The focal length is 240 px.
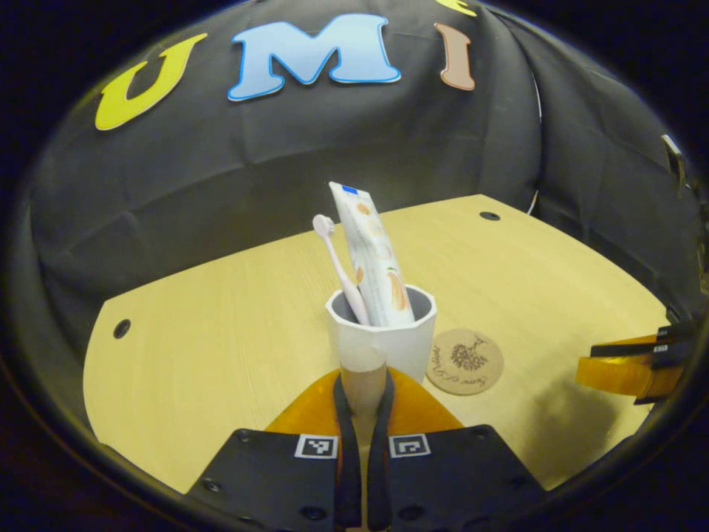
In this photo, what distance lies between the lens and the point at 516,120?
0.561 m

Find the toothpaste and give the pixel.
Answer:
[371, 256]

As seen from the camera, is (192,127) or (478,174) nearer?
(192,127)

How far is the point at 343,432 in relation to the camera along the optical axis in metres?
0.069

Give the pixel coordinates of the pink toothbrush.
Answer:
(339,268)

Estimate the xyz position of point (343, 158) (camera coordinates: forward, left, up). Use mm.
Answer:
(519, 27, 296)

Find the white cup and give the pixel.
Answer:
(380, 340)

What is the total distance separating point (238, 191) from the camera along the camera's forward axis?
0.484 metres

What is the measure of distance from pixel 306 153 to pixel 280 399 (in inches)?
21.47

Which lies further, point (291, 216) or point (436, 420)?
point (291, 216)

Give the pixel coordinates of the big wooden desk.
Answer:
(217,347)

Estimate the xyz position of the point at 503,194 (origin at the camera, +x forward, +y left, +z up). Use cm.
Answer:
(74.4, -57.2, 31.8)

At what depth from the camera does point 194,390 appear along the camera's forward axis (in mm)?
227

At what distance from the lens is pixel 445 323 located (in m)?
0.295

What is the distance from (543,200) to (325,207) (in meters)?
0.963

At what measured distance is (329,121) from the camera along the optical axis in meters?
0.458

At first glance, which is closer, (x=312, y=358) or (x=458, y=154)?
(x=312, y=358)

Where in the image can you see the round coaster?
(465, 362)

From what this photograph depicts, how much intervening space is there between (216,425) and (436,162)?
2.652 feet

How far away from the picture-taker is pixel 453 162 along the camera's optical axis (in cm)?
61.3

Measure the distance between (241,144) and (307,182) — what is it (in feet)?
0.643

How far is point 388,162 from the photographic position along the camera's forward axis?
21.96 inches
